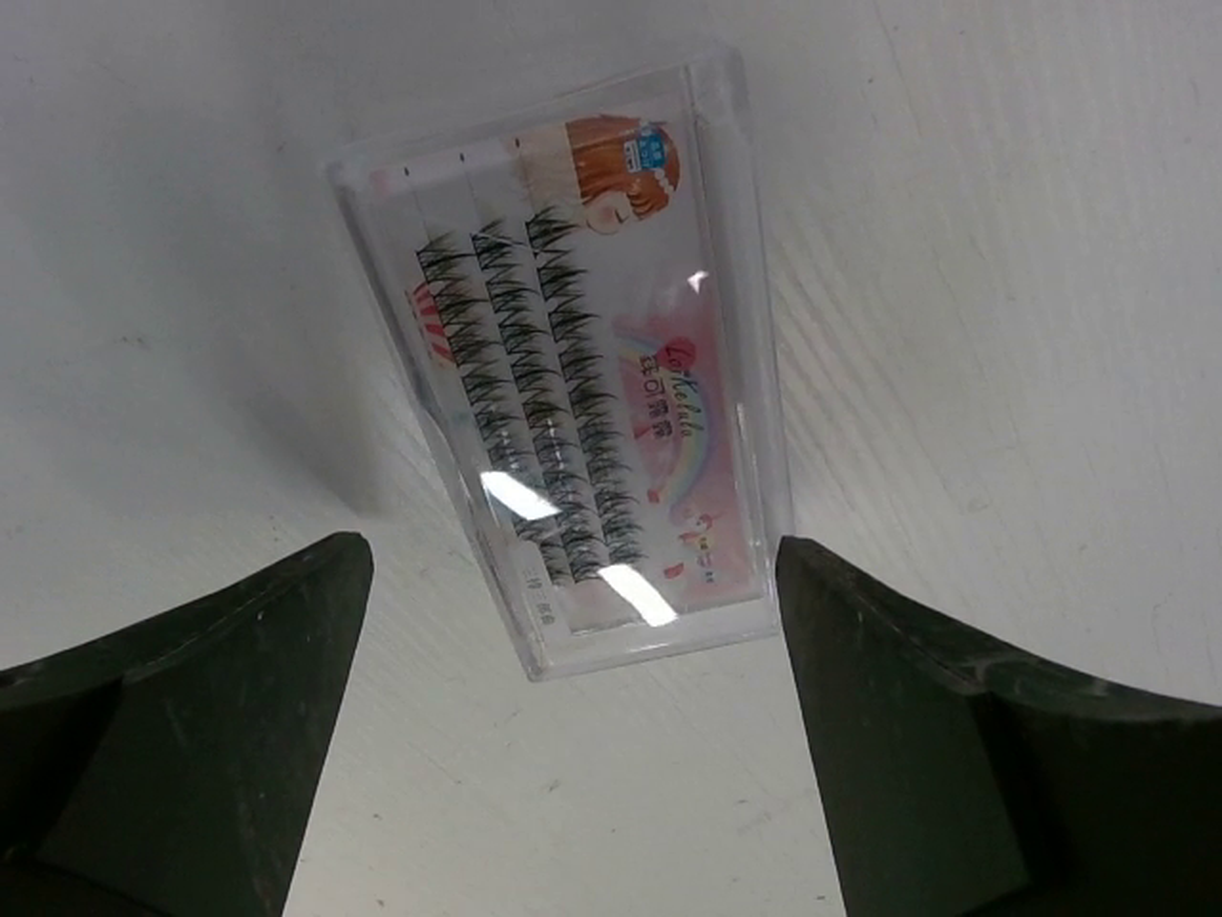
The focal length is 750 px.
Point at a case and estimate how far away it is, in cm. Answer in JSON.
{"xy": [562, 253], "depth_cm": 13.1}
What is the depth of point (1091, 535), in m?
0.17
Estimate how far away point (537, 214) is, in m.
0.13
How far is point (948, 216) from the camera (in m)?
0.13
